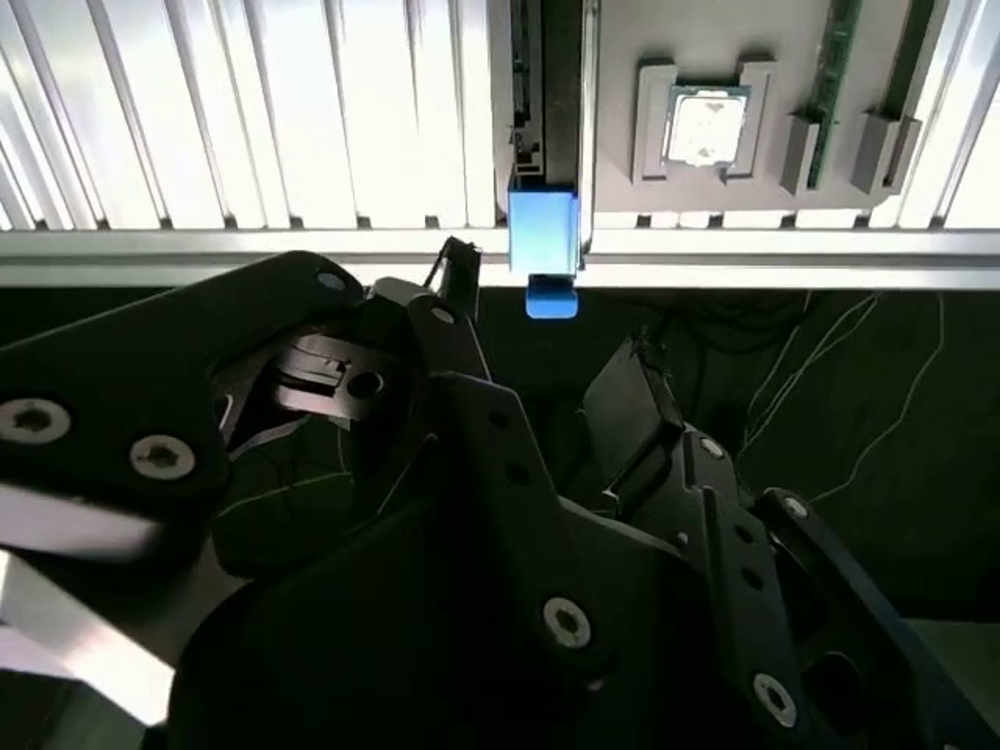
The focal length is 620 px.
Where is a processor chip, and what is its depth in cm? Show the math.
Position in the image: (707, 116)
Edge pixels: (698, 166), (710, 89)
Size in the image = √((710 − 698)² + (166 − 89)²) = 78 px
Real size ≈ 3.5 cm
Depth = focal length × real size ÷ size in the image = 620 × 3.5 ÷ 78 = 27.8 cm
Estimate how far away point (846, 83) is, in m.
0.292
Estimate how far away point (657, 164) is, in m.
0.310
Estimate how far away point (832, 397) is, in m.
1.379
